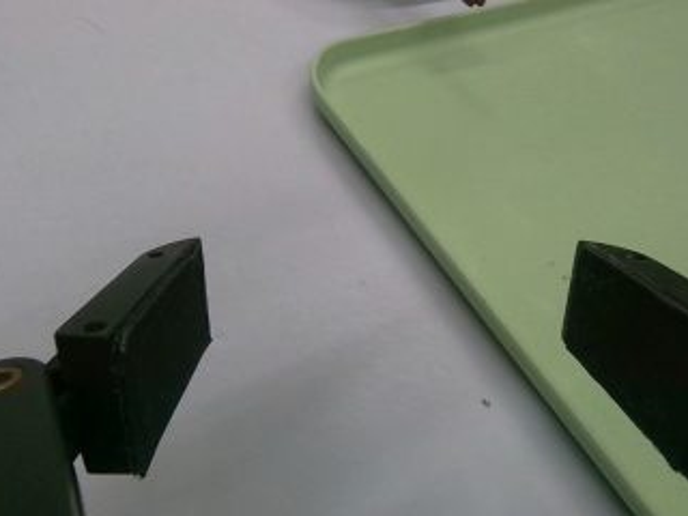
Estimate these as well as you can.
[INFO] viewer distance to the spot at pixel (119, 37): 23.1 cm
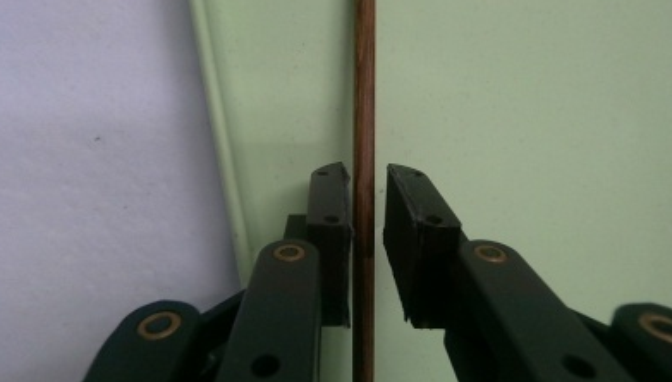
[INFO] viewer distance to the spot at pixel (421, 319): 7.9 cm
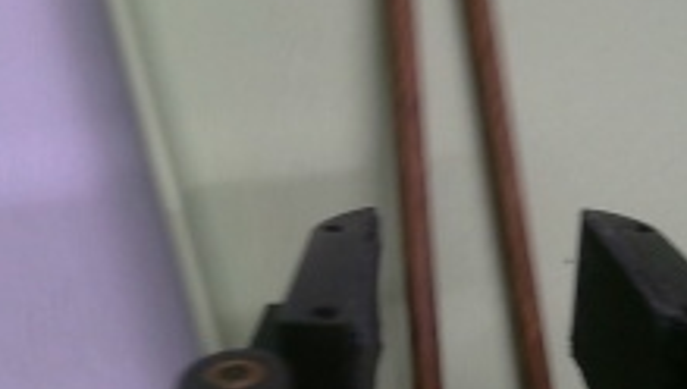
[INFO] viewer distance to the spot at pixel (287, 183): 12.9 cm
